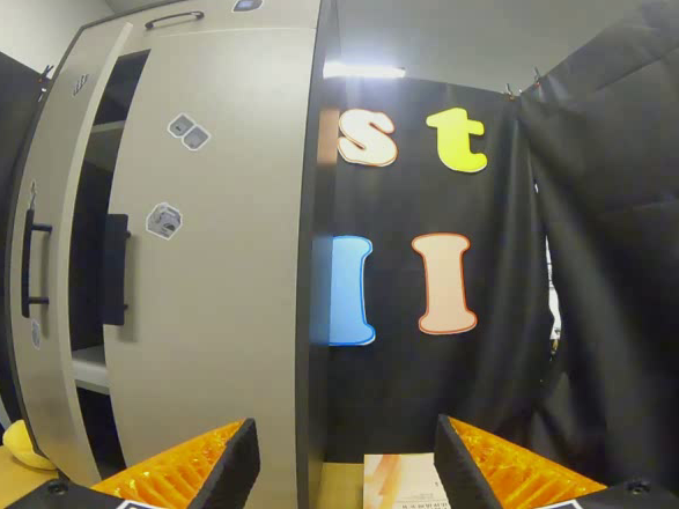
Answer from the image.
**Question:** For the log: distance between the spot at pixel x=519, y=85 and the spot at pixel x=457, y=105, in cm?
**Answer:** Looks like 32.2 centimetres.

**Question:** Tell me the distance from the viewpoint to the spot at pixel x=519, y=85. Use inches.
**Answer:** About 44.0 inches.

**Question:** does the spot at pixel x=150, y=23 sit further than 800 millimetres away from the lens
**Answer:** No

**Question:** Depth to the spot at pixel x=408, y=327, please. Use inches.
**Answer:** Somewhere near 35.3 inches.

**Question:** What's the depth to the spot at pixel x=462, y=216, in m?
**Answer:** Somewhere near 0.978 metres.

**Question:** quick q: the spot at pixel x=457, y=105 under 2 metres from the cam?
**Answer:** Yes

